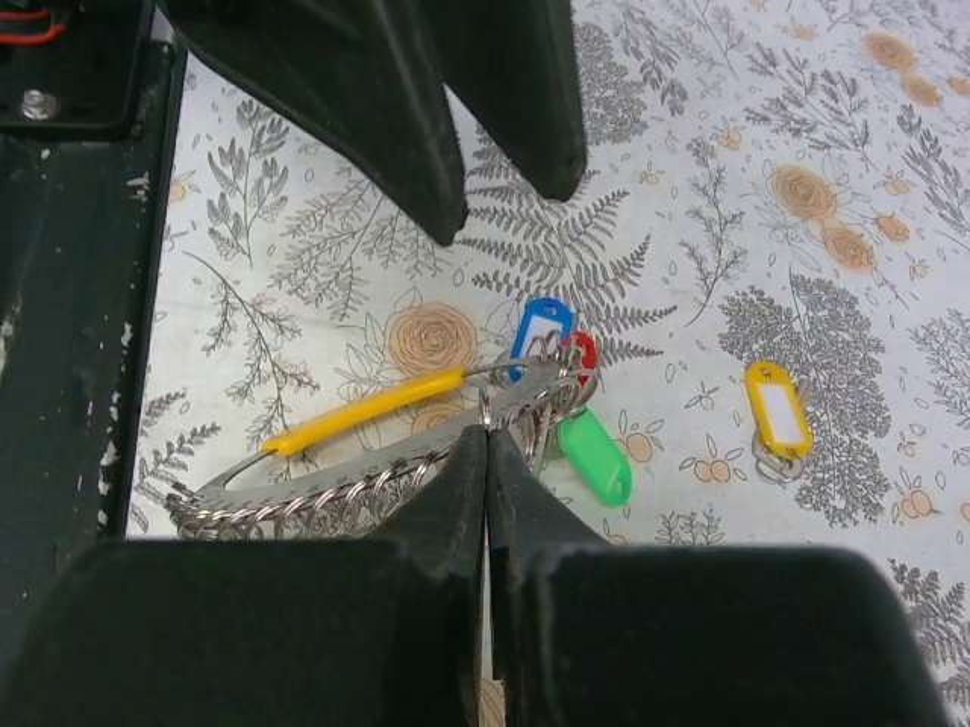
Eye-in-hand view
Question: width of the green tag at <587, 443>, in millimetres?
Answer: 19 mm

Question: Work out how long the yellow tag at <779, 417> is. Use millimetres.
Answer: 47 mm

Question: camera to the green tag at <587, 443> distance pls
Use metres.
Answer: 0.231 m

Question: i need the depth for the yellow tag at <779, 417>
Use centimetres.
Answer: 26.2 cm

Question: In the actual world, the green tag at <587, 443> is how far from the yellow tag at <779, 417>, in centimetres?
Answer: 9.6 cm

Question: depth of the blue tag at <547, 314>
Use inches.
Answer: 10.2 in

